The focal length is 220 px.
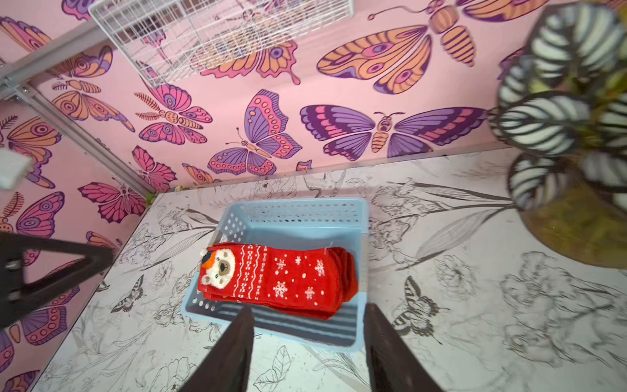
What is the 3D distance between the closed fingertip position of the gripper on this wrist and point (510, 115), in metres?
0.230

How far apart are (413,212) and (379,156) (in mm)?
178

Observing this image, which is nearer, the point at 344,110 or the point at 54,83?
the point at 344,110

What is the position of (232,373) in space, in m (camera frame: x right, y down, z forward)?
(-0.024, 0.054, 0.071)

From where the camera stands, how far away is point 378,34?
1.213 feet

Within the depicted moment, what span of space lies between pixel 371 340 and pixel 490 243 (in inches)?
14.79

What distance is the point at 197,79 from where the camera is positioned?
18.48 inches

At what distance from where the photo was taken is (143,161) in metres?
0.685

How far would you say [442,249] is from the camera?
366 millimetres

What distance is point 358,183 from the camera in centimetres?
50.5

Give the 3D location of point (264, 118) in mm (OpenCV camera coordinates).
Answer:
(-101, -161, 515)

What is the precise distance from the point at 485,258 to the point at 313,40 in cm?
43.8

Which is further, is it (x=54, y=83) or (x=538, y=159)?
(x=54, y=83)

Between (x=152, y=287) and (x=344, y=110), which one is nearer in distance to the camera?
(x=344, y=110)

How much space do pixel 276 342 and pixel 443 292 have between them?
0.273m

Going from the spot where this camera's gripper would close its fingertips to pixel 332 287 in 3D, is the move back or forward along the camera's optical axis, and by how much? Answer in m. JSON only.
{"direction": "forward", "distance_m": 0.231}

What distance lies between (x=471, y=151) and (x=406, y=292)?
0.319 m

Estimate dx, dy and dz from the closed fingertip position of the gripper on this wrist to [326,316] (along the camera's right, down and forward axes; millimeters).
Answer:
(28, 127, 245)

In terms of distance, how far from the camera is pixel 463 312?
30.9cm

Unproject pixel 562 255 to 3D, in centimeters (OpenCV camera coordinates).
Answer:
(36.1, 8.4, 31.2)

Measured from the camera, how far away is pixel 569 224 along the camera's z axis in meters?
0.288

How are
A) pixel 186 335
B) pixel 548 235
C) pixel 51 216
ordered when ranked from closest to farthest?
pixel 548 235 < pixel 186 335 < pixel 51 216

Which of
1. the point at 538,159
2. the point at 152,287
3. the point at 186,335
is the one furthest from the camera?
the point at 152,287

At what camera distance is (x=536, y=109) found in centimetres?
18.2

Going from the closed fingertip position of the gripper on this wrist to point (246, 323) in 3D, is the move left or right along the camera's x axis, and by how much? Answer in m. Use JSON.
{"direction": "left", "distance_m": 0.024}

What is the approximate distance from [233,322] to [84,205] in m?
0.813

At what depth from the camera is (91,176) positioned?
64.5cm
